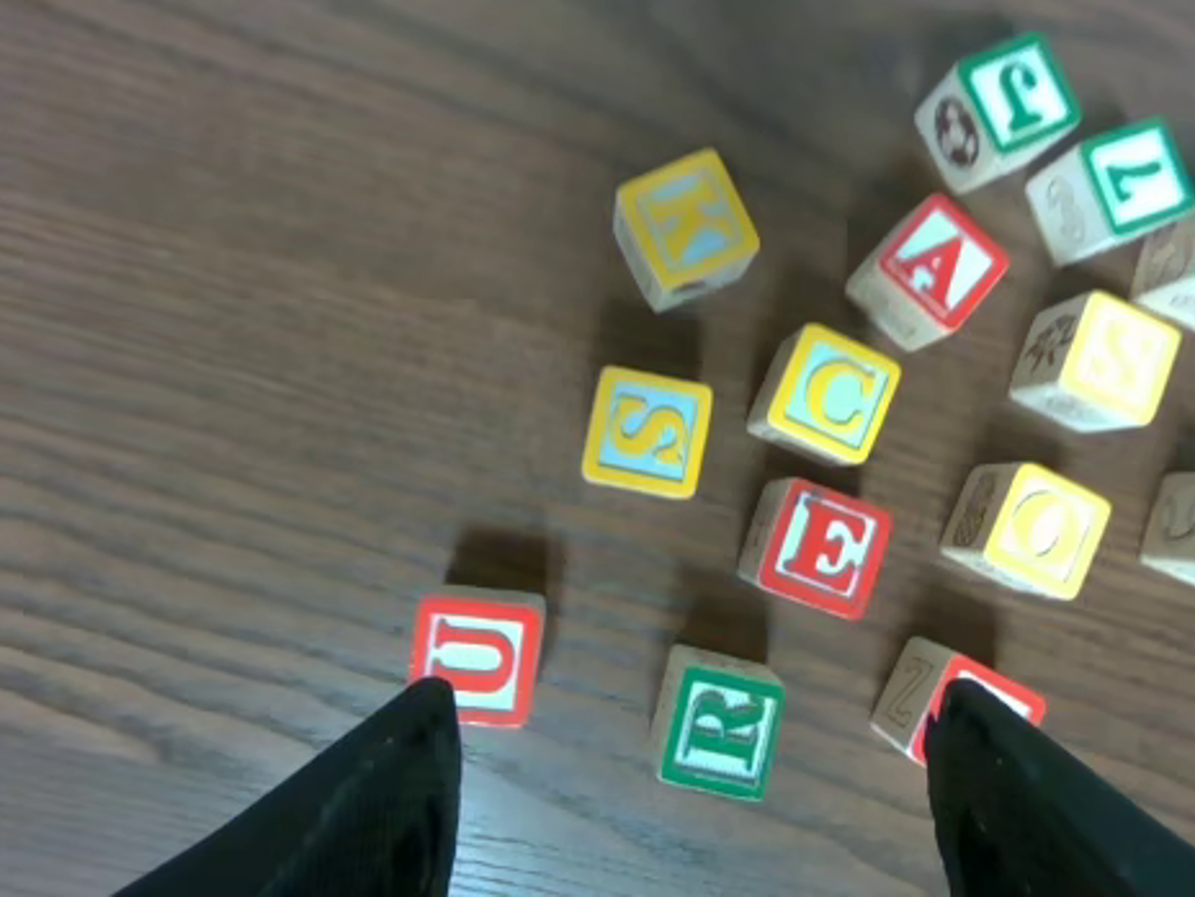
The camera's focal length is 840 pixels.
depth to the yellow cube at (650,411) (cm):
21.7
grip width for the yellow cube at (650,411) (cm):
3.0
